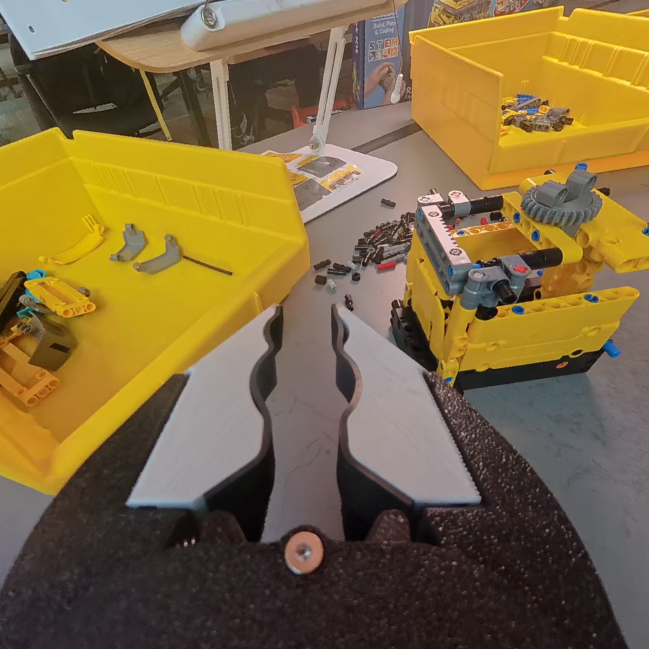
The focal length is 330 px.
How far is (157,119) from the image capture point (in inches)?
72.87

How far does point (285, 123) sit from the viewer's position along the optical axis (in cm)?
237.9

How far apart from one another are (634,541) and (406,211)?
0.307 metres

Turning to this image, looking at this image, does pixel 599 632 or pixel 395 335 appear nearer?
pixel 599 632

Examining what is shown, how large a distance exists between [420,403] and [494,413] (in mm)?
134

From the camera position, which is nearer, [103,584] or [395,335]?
[103,584]

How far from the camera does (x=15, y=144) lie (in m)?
0.304

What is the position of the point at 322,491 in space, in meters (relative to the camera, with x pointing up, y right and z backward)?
(-0.089, -0.001, -0.170)

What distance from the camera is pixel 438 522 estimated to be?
0.194 feet

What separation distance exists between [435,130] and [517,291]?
1.367ft

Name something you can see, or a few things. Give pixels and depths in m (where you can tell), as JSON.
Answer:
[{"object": "yellow bin", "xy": [174, 332]}, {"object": "grey table", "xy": [559, 482]}, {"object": "yellow brick-built vehicle model", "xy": [516, 289], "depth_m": 0.137}, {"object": "small sub-assembly", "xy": [21, 324], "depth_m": 0.242}, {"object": "white stand", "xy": [328, 98], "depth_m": 0.409}]

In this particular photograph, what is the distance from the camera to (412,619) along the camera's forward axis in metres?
0.043

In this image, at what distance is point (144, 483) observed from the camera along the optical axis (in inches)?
2.48

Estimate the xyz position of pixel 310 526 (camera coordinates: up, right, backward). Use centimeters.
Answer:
(-10.2, -0.7, -16.0)

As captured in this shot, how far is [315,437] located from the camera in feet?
0.628

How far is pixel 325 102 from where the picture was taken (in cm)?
41.4

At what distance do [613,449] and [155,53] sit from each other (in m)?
0.375

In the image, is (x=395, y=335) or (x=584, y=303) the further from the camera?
(x=395, y=335)
